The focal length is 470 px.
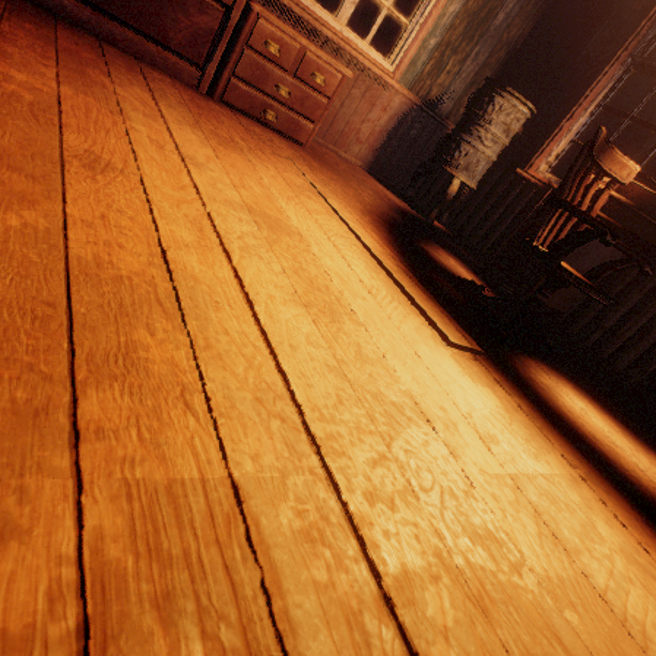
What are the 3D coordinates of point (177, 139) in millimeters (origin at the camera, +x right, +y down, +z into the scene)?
(-710, -885, 2176)

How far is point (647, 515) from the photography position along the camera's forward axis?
180 cm

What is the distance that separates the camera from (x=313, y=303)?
5.22 ft

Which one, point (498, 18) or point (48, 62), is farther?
point (498, 18)

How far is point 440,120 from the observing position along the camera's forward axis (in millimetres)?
5112

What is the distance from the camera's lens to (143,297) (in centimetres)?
107

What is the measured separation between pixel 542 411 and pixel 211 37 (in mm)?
3160

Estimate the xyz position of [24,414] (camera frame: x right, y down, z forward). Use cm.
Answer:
(-45, 13, 68)

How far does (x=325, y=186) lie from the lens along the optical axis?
3.20 metres

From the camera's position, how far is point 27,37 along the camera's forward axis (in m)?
2.11

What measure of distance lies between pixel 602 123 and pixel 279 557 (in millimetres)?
15736

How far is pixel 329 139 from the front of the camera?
15.5ft

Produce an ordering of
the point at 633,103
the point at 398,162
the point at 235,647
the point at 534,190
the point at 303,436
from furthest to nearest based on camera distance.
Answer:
the point at 633,103, the point at 398,162, the point at 534,190, the point at 303,436, the point at 235,647

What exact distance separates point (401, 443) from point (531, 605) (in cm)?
43

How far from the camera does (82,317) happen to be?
0.91 metres

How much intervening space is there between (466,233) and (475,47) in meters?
1.84

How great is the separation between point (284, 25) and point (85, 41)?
1.35 metres

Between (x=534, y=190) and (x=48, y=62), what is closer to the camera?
(x=48, y=62)

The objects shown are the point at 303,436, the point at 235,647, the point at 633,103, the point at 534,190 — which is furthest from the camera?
the point at 633,103

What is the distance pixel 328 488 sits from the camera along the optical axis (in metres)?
0.93

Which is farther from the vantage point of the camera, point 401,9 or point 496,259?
point 401,9

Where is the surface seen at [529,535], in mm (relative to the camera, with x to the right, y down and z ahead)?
(516, 533, 1217)

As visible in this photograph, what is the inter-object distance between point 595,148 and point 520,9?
294 centimetres
